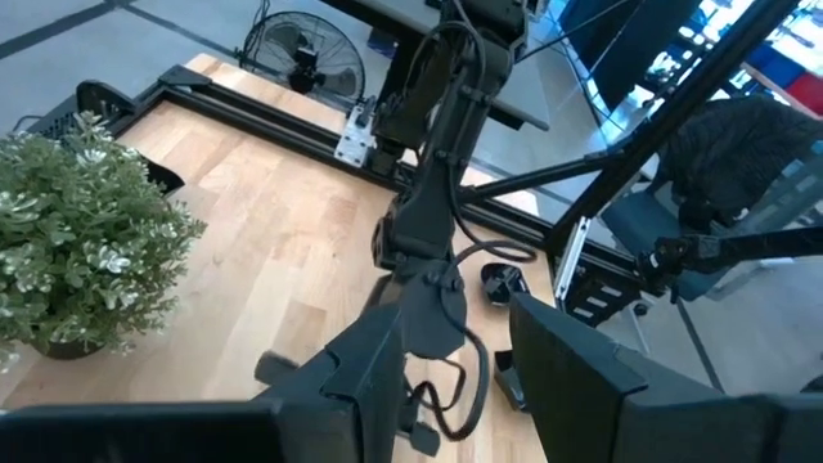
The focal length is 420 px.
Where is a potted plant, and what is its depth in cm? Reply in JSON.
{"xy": [95, 236], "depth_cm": 28.5}
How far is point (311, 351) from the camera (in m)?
0.48
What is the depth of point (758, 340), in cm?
242.8
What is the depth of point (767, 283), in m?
3.00
